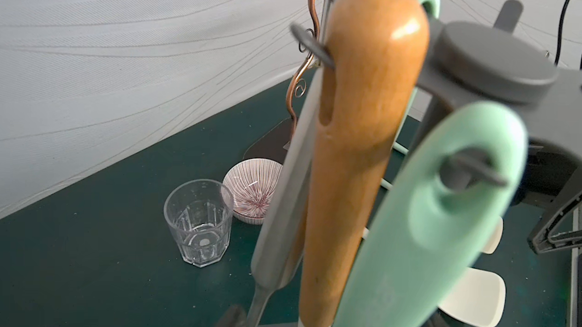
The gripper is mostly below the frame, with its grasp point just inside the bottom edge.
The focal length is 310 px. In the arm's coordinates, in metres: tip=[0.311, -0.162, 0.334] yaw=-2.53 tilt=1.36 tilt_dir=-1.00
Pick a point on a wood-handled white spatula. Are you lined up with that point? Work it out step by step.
Wood-handled white spatula: at (363, 150)
Where the gripper would land if it went straight down: (330, 325)
Gap right in the picture ≈ -0.004 m
Gap up in the picture ≈ 0.009 m
Picture right, in the arm's axes = (cos(yaw), sin(yaw)) = (cos(-2.53), sin(-2.53)) = (-0.819, -0.574)
Picture up, in the arm's axes = (-sin(yaw), cos(yaw)) = (0.574, -0.819)
Move = gap right · picture right + gap up · picture up = -0.004 · (-0.819, -0.574) + 0.009 · (0.574, -0.819) = (0.008, -0.005) m
Goal = tip + move = (0.311, -0.162) + (0.008, -0.005) = (0.319, -0.167) m
Length of the move = √(0.008² + (-0.005)²) = 0.009 m
Lined up (within 0.02 m)? 0.009 < 0.02, so yes
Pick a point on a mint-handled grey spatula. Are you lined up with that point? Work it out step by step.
Mint-handled grey spatula: at (419, 227)
Where the gripper would land if it went straight down: (330, 325)
Gap right in the picture ≈ 0.005 m
Gap up in the picture ≈ -0.008 m (measured in the arm's xy plane; from this camera angle, the point appears above the landing spot)
Picture right, in the arm's axes = (cos(yaw), sin(yaw)) = (cos(-2.53), sin(-2.53)) = (-0.819, -0.574)
Picture up, in the arm's axes = (-sin(yaw), cos(yaw)) = (0.574, -0.819)
Move = gap right · picture right + gap up · picture up = 0.005 · (-0.819, -0.574) + (-0.008) · (0.574, -0.819) = (-0.009, 0.004) m
Goal = tip + move = (0.311, -0.162) + (-0.009, 0.004) = (0.302, -0.158) m
Length of the move = √((-0.009)² + 0.004²) = 0.010 m
Lined up (within 0.02 m)? 0.010 < 0.02, so yes
